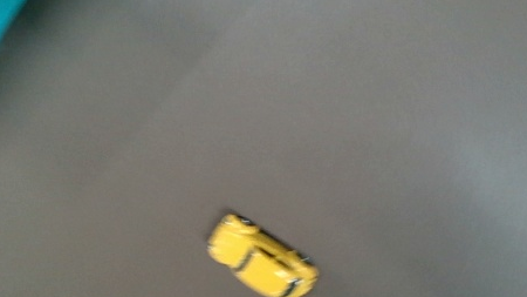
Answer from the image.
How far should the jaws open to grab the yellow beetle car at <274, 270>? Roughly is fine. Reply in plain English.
Around 2 in across.
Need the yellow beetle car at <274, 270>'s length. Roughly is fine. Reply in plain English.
Probably 4 in.
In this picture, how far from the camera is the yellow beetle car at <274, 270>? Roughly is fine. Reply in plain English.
17 in, roughly.
